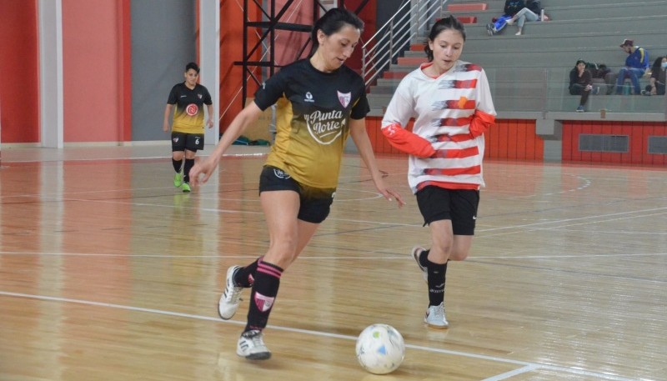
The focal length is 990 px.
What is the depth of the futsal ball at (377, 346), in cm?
419.9
